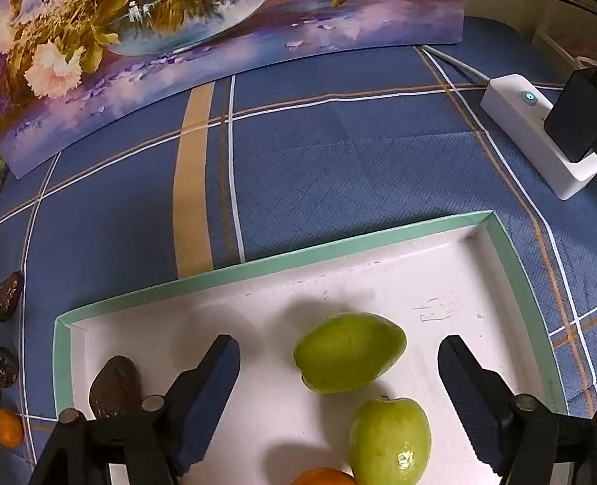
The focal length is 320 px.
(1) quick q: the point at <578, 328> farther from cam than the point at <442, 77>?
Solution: No.
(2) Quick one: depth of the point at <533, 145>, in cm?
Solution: 18.9cm, roughly.
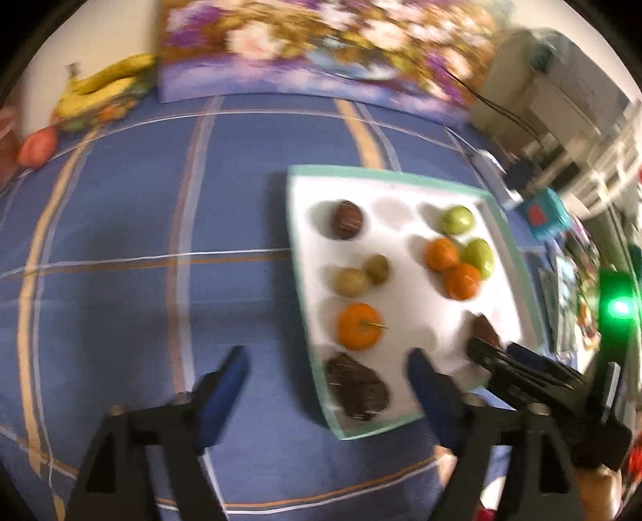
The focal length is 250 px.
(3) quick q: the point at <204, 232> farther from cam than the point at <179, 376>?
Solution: Yes.
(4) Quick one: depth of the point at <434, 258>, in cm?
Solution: 22.8cm, roughly.
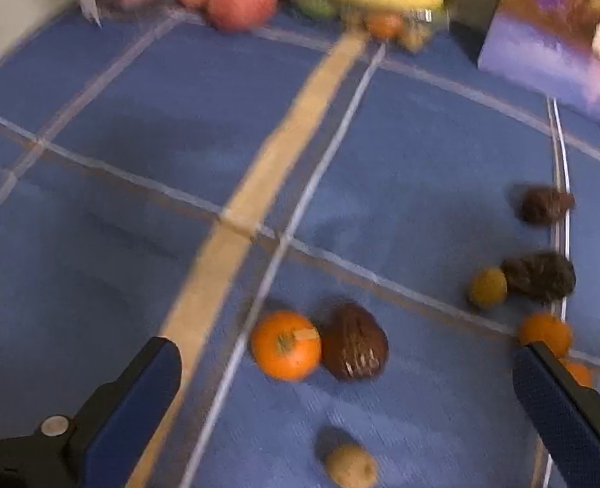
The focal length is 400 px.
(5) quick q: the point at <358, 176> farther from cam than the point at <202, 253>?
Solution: Yes.
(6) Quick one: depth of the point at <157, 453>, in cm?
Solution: 18.5cm, roughly.
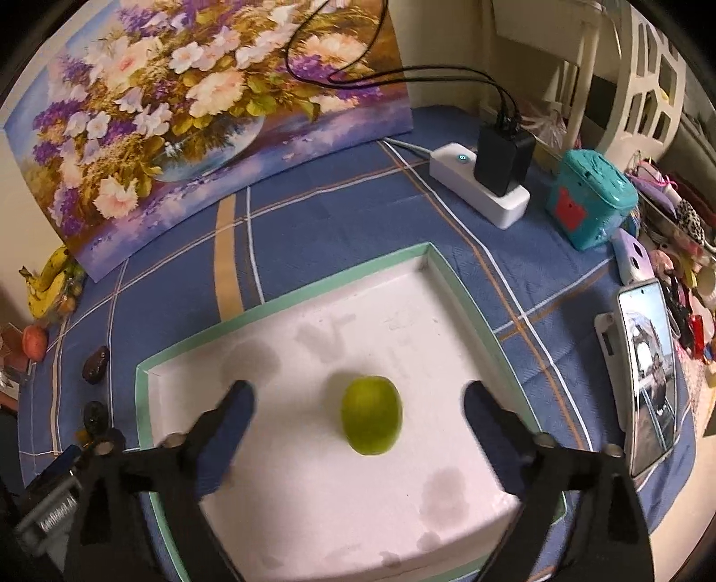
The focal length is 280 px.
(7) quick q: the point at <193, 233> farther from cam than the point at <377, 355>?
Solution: Yes.
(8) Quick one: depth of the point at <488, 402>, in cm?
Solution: 8.8cm, roughly.
